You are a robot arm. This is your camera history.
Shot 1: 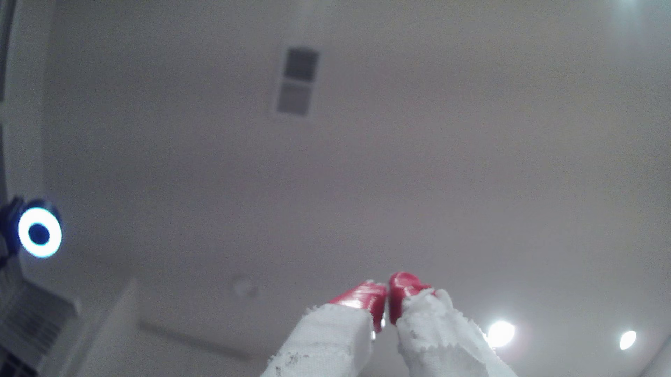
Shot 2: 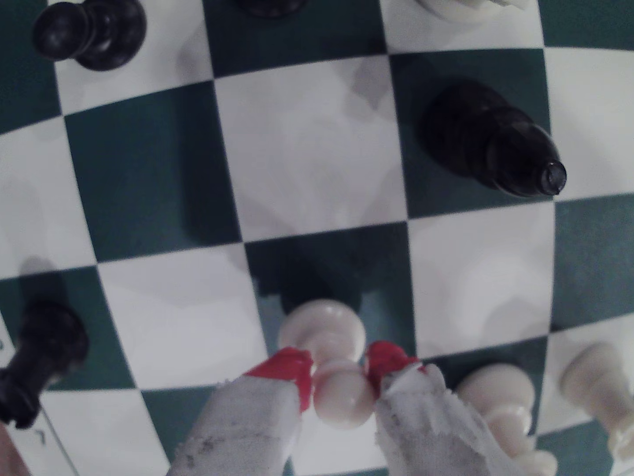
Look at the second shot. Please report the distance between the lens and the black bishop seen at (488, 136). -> 0.08 meters
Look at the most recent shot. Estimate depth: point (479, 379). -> 0.13 meters
